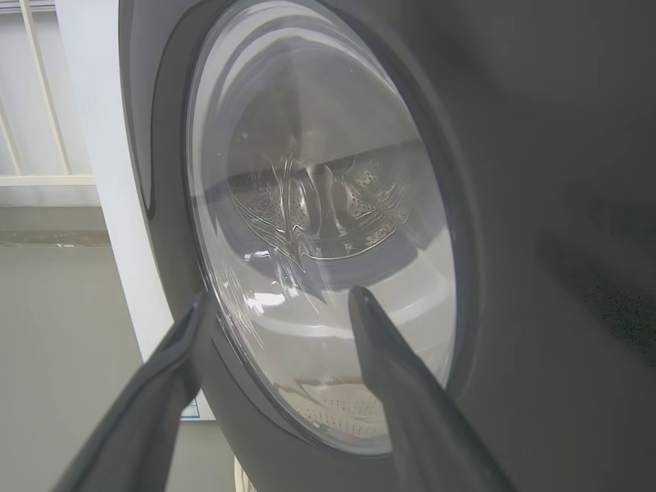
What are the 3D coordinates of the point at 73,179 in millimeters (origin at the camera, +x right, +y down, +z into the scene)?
(-878, -230, 1066)

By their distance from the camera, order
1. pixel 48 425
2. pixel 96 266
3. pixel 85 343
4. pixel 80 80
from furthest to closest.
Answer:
1. pixel 96 266
2. pixel 85 343
3. pixel 48 425
4. pixel 80 80

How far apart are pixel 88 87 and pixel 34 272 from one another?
91.5 cm

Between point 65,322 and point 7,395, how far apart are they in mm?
214

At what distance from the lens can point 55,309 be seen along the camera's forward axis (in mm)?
796

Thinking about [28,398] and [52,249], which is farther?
[52,249]

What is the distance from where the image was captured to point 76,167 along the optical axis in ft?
3.488

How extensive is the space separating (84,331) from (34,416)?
0.228 m

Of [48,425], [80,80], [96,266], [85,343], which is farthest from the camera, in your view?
[96,266]

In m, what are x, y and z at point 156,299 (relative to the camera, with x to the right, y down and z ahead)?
(-0.233, 0.074, 0.440)

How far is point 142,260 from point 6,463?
1.430 feet

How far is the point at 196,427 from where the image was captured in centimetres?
57.8

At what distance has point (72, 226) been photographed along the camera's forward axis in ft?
3.563

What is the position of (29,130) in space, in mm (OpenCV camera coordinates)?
(-978, -379, 981)

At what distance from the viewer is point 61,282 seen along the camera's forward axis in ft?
2.920

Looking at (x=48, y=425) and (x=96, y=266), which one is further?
(x=96, y=266)

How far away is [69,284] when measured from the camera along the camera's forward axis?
2.914 feet

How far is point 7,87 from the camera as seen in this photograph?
2.984ft

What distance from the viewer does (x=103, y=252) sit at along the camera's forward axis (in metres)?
1.040

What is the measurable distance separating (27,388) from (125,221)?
0.513 metres

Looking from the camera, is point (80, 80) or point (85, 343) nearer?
point (80, 80)

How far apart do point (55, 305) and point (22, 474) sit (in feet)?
1.525

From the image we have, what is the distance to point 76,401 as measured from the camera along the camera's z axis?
23.15 inches
